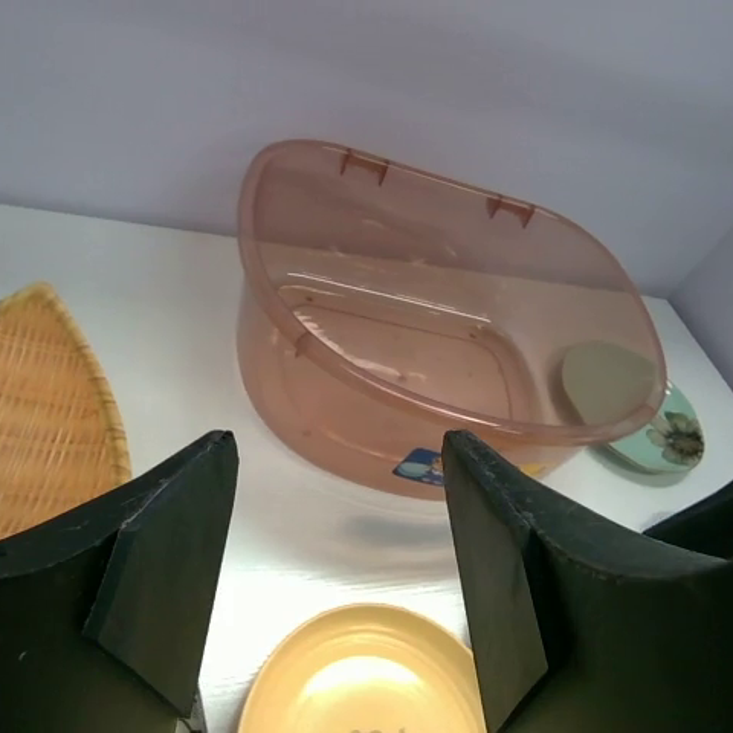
1. From the camera's view, is it false that the sticker near x=422, y=466 is to the left of the gripper?
Yes.
2. As seen from the camera, a string stretched from the gripper to the sticker near x=422, y=466 would run in which direction, left or right?
Right.
